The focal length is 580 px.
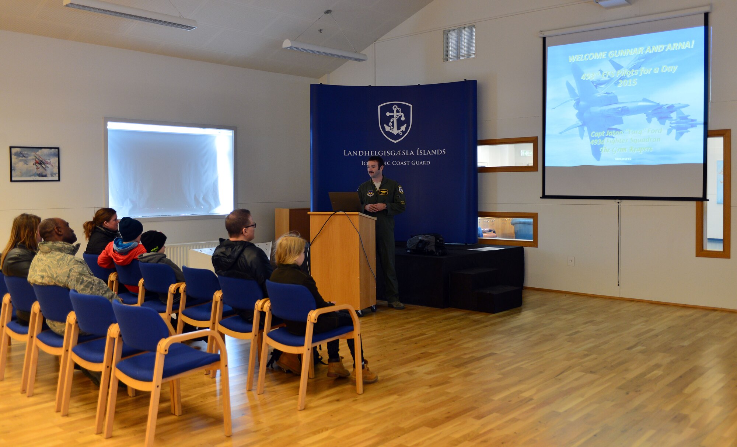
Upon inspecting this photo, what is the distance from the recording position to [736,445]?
3.05 m

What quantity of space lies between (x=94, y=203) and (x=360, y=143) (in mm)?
3728

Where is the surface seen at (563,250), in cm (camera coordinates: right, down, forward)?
(255, 35, 761)

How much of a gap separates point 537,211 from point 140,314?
235 inches

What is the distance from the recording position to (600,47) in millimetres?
7145

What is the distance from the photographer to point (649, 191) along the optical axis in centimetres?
686

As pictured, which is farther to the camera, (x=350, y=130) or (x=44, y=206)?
(x=350, y=130)

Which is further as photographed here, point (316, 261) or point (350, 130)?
point (350, 130)

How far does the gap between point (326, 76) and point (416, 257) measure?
4.49 metres

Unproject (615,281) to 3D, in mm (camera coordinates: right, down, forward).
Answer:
(3054, 723, 7219)

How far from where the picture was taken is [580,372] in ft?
14.2

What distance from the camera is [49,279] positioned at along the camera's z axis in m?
3.57

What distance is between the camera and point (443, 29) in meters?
8.55

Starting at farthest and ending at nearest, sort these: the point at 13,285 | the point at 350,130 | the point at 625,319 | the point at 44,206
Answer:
1. the point at 350,130
2. the point at 44,206
3. the point at 625,319
4. the point at 13,285

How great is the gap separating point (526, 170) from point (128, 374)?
6046 millimetres

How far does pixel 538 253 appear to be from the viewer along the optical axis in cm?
785

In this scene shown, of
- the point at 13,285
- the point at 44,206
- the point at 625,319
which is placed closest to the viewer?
the point at 13,285

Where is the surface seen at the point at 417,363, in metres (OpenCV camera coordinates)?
(0.38, 1.09, 4.56)

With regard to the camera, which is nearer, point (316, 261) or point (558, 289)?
point (316, 261)

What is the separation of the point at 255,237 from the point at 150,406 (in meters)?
6.88

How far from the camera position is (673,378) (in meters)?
4.14

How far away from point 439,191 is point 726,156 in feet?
11.4

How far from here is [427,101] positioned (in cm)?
835
